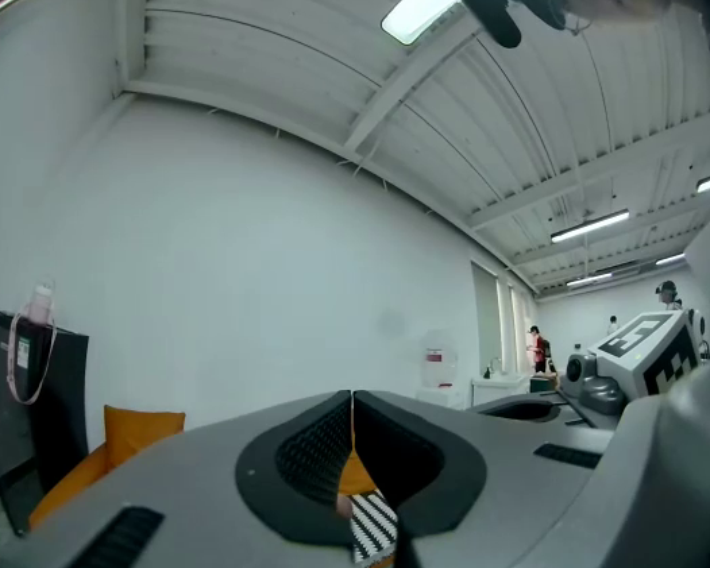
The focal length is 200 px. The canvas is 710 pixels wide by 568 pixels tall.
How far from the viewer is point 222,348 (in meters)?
0.90

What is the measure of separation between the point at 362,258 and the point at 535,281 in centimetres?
610.8

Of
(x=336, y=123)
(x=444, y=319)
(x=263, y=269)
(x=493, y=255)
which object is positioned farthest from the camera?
(x=493, y=255)

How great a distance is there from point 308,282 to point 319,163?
1.08 metres

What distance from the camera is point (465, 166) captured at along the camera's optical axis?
188.7 centimetres

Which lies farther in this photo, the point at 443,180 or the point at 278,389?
the point at 443,180

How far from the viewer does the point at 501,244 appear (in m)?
3.42

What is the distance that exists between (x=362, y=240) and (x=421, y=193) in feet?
3.30

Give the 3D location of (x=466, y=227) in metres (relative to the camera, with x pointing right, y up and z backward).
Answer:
(1.538, 0.793, -2.605)

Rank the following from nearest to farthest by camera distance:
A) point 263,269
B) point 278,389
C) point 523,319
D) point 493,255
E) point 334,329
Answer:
point 278,389 → point 263,269 → point 334,329 → point 493,255 → point 523,319

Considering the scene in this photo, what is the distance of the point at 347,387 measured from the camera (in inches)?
48.68

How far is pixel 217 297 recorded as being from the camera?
947mm

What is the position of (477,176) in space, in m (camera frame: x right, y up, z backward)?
(1.381, 1.231, -1.992)

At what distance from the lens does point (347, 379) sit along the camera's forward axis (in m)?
1.25

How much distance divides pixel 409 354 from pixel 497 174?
7.174ft

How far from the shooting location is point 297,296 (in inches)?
47.83

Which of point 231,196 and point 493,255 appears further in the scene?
point 493,255

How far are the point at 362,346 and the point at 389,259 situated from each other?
0.80 meters

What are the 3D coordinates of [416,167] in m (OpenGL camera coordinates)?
(0.653, 1.235, -1.979)

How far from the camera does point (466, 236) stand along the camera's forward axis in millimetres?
3021

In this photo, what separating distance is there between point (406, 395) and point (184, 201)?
6.800 ft

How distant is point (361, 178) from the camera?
186.4cm

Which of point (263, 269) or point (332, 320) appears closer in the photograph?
point (263, 269)
